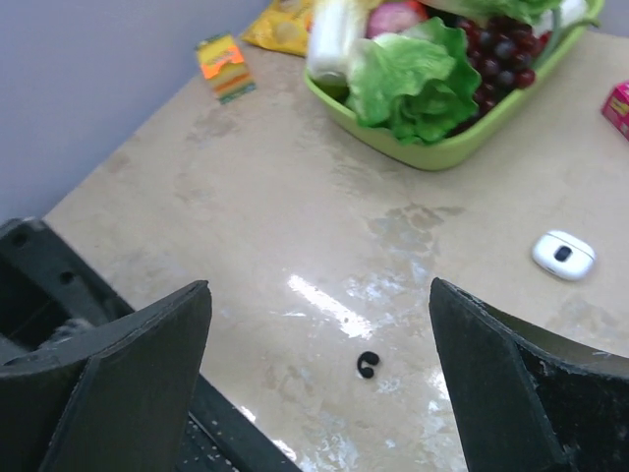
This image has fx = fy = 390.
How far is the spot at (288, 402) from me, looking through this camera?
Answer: 0.405 m
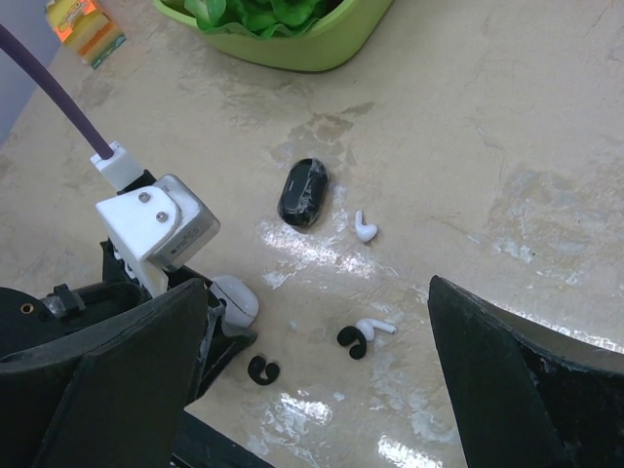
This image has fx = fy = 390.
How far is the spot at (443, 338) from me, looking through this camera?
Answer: 0.130 m
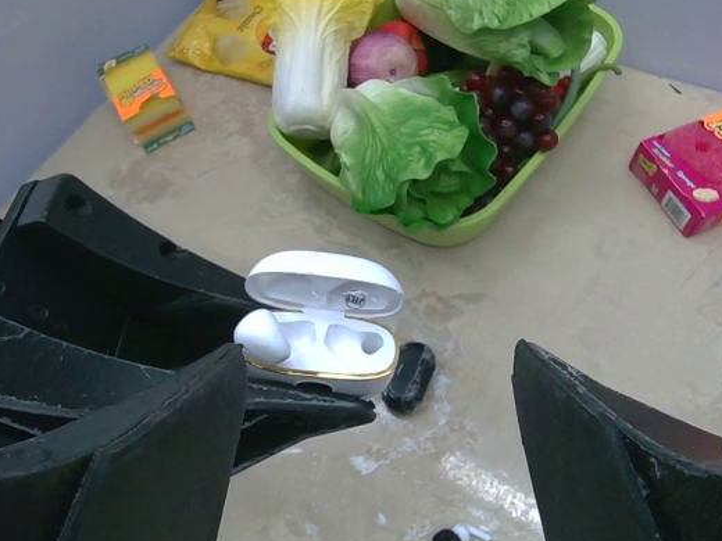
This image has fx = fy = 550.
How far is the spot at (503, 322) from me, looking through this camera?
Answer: 0.520 m
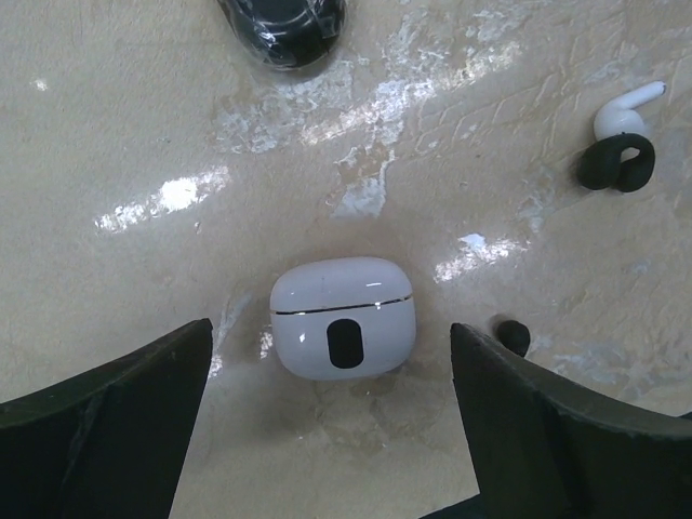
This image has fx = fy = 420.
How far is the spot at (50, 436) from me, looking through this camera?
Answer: 0.068 m
